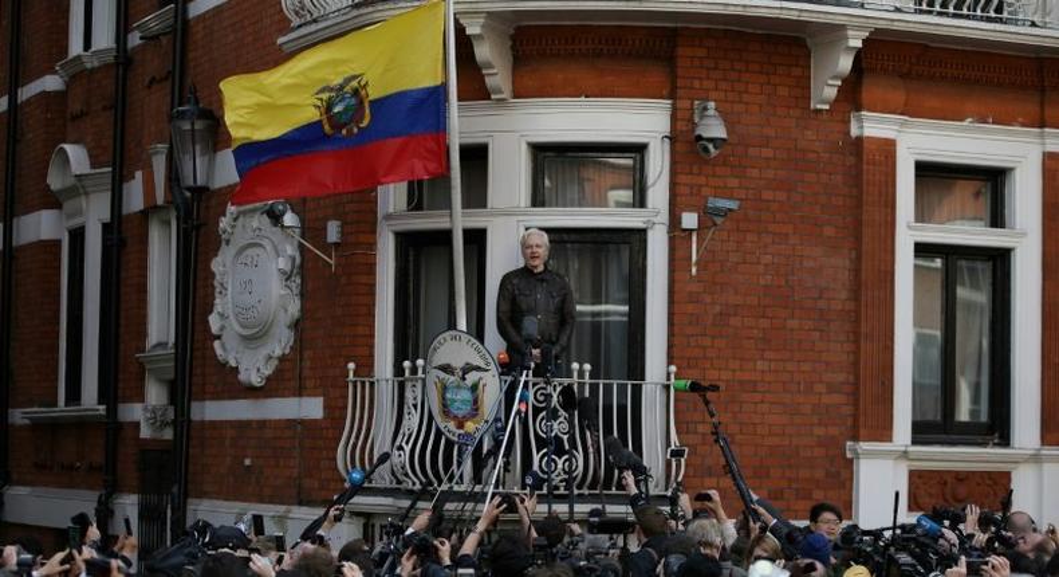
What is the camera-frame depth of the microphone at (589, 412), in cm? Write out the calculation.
Opposite edges: (587, 397), (589, 431)
Real span across the view ≈ 25.1 cm
Apparent span = √((589 - 587)² + (431 - 397)²) = 34 px
Focal length ≈ 2060 px
Distance = focal length · real span / apparent span = 2060 · 25.1 / 34 = 1520.8 cm
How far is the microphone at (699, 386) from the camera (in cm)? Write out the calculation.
Opposite edges: (672, 384), (720, 389)
Real span across the view ≈ 34.4 cm
Apparent span = √((720 - 672)² + (389 - 384)²) = 48 px
Distance = focal length · real span / apparent span = 2060 · 34.4 / 48 = 1476.3 cm
